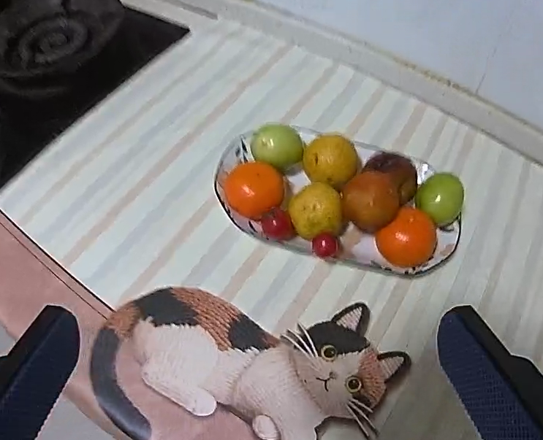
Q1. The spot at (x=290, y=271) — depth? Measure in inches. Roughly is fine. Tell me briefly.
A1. Close to 18 in.

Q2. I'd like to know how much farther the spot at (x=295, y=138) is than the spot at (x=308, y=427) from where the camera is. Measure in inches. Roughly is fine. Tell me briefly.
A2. The spot at (x=295, y=138) is 4 in farther back.

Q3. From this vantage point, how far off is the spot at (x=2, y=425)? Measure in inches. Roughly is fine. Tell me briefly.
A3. Maybe 3 in.

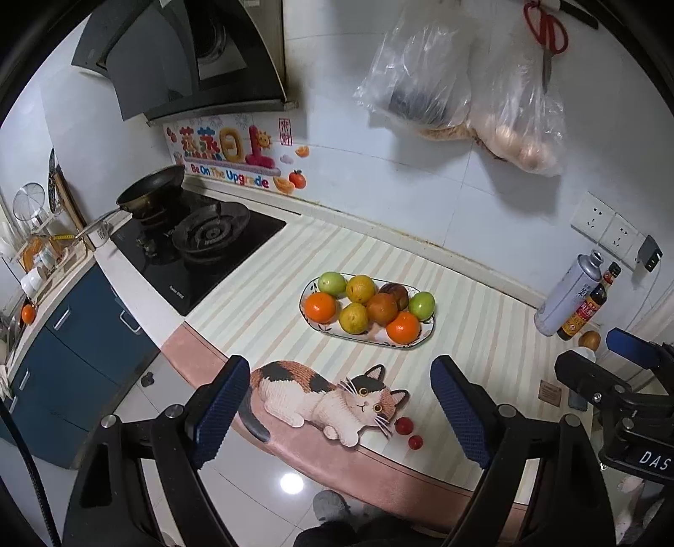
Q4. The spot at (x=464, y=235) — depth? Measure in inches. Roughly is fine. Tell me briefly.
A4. Close to 22 in.

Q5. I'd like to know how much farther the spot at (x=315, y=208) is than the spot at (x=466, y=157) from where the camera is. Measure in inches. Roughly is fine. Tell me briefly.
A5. The spot at (x=315, y=208) is 12 in farther back.

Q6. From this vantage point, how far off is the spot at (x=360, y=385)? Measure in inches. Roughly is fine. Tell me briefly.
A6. Maybe 17 in.

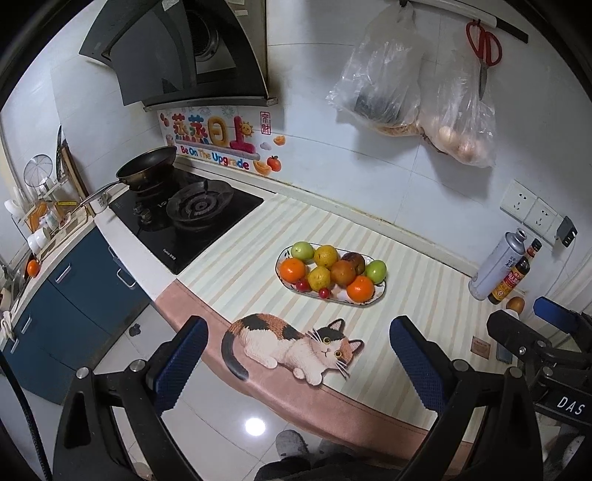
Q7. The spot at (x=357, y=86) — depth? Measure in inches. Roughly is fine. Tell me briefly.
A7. Close to 13 in.

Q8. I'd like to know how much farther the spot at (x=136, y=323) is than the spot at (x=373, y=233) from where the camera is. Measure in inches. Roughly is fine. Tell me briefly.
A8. The spot at (x=136, y=323) is 21 in farther back.

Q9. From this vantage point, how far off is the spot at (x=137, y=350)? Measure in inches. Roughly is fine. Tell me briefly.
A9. Maybe 43 in.

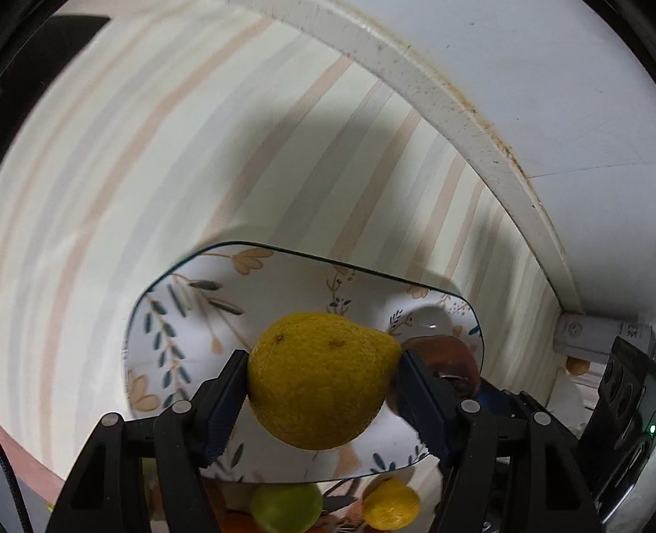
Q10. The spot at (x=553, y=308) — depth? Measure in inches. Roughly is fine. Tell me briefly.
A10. Close to 13 in.

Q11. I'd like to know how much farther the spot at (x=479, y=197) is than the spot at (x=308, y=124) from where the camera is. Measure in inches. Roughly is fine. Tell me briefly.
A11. The spot at (x=479, y=197) is 3 in farther back.

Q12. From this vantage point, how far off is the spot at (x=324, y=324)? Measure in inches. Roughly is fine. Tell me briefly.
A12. Maybe 4 in.

